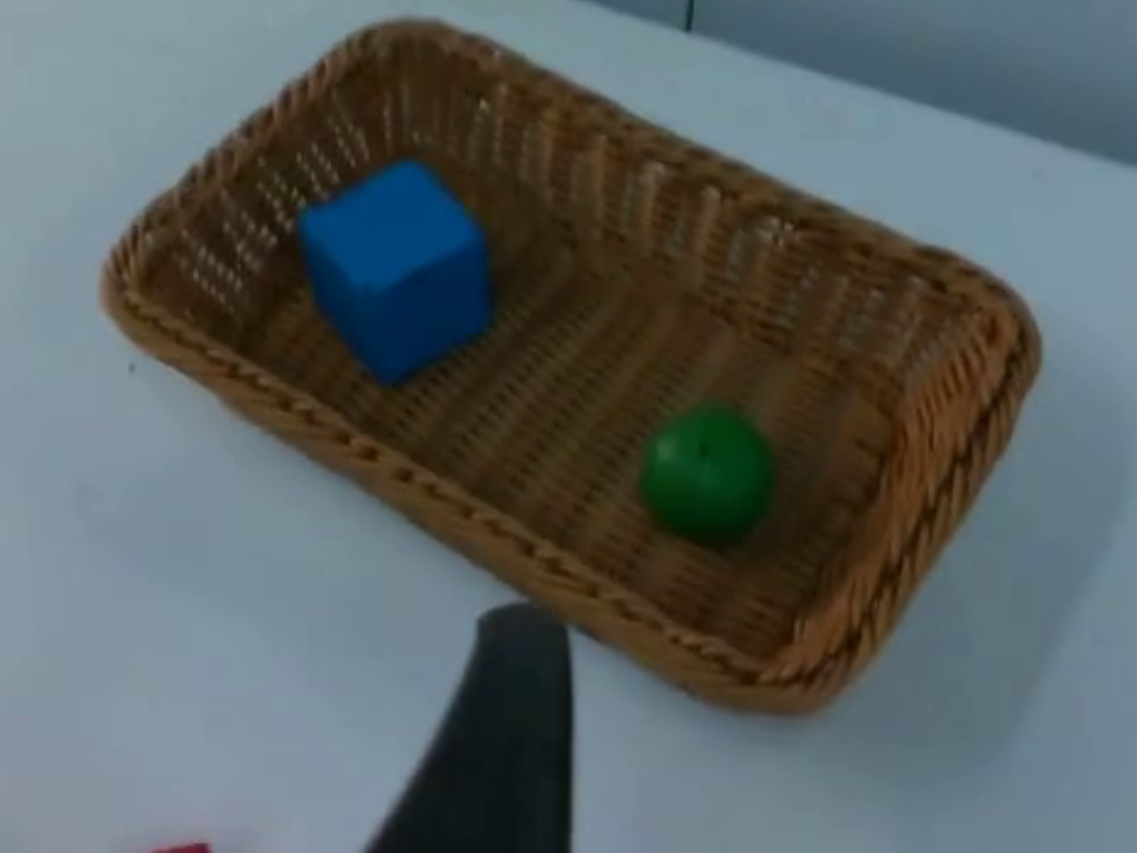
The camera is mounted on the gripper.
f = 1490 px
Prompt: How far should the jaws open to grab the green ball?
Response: 4.2 cm

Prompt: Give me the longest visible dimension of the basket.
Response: 30.0 cm

